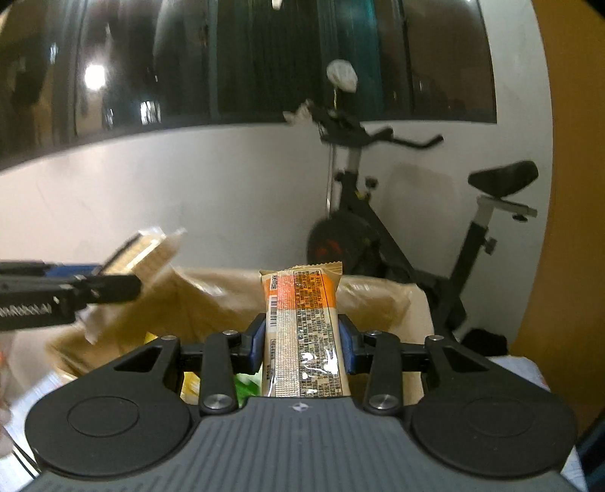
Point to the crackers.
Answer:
(148,257)

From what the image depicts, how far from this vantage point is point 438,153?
1.061 meters

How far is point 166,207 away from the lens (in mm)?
1080

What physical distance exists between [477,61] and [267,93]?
1067mm

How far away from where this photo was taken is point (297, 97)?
4.767 ft

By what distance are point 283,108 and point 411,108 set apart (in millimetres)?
695

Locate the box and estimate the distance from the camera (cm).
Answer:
(211, 299), 30.8 cm

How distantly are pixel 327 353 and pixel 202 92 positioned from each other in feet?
4.691

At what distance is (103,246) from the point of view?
0.940 meters

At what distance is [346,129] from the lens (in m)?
1.084

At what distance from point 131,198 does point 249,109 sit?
2.442 feet

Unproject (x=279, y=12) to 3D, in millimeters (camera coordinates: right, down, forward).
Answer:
(-135, -1435, 1230)

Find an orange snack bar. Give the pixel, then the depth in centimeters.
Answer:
(302, 330), 11.3 centimeters

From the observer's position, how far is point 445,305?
3.054ft

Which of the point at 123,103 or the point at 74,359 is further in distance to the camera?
the point at 123,103

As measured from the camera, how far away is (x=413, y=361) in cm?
8.4

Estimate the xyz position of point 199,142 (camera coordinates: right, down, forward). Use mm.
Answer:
(-446, -476, 1103)

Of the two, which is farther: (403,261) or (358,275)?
(358,275)

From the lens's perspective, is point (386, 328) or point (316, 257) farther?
point (316, 257)

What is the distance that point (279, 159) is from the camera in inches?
53.93
